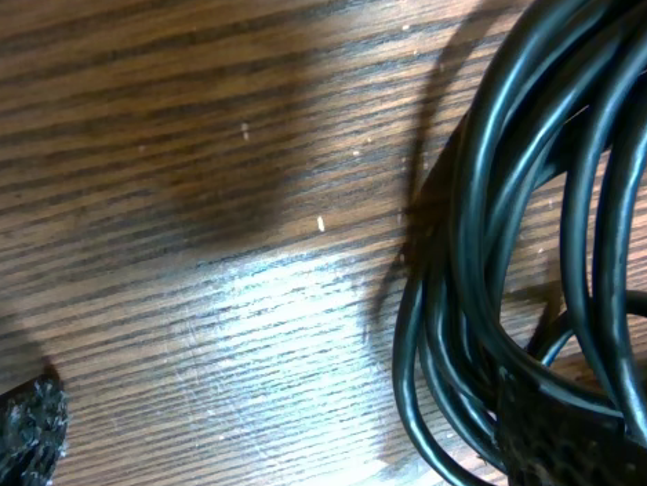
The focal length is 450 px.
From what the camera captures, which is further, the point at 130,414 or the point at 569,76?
the point at 130,414

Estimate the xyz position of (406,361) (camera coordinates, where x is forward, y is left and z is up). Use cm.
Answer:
(10.1, -1.8, -2.6)

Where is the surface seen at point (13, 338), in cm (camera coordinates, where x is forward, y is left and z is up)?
(8.4, 6.2, -1.9)

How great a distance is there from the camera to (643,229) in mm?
106

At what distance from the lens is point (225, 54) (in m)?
0.068

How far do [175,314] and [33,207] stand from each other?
0.108ft

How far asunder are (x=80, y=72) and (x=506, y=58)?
67mm

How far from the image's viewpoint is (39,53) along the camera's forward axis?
0.204ft

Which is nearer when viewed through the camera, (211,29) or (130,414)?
(211,29)

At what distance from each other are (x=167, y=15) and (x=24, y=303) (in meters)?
0.059

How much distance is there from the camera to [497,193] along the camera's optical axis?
0.272ft

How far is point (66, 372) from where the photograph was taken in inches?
3.58

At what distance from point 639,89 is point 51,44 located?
93 mm

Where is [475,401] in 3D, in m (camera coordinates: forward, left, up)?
(0.105, -0.034, -0.036)

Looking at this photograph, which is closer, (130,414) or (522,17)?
(522,17)

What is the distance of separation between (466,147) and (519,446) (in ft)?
0.190

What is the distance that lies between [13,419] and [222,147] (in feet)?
0.195

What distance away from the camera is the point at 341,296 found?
0.097 m

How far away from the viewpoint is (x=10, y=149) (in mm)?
68

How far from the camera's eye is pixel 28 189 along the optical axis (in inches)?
2.81

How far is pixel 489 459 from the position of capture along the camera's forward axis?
116 mm
